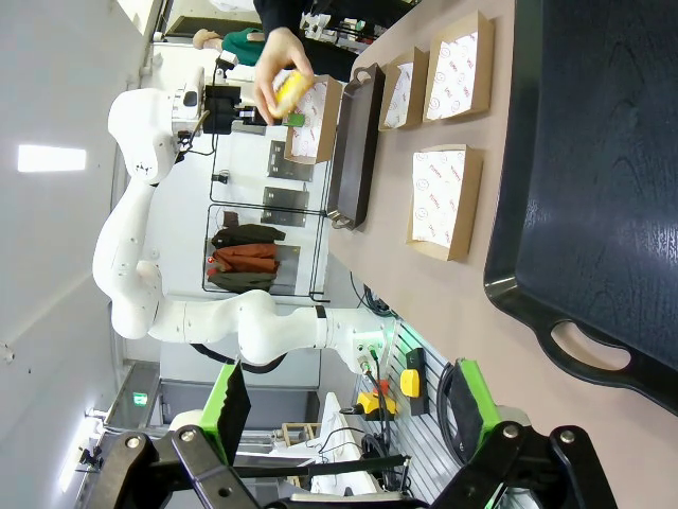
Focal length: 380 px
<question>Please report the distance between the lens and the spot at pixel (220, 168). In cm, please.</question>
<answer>420.1cm</answer>
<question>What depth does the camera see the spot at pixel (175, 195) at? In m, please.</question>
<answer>4.137m</answer>
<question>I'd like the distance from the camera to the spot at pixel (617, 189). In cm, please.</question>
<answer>24.5cm</answer>
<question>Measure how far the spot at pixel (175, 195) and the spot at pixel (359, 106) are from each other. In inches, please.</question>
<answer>148.5in</answer>
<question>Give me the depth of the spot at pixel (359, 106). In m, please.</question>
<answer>0.944m</answer>
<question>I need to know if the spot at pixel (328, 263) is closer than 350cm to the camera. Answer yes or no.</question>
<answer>no</answer>
